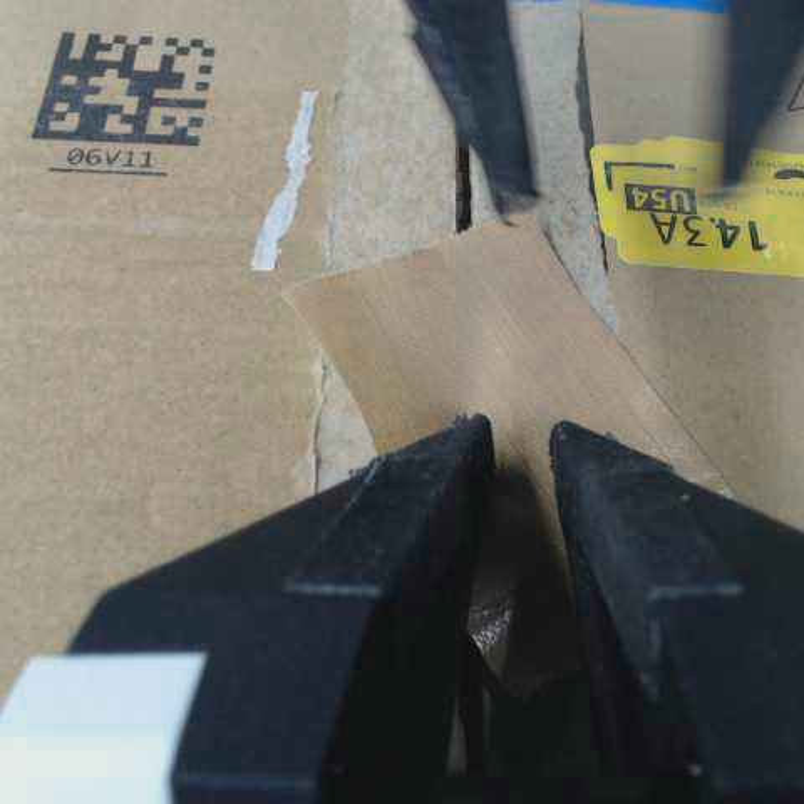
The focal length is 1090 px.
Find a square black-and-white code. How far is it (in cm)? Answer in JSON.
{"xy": [126, 84], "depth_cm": 21.1}
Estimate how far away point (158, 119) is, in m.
0.207
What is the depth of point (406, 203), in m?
0.201
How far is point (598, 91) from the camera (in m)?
0.220
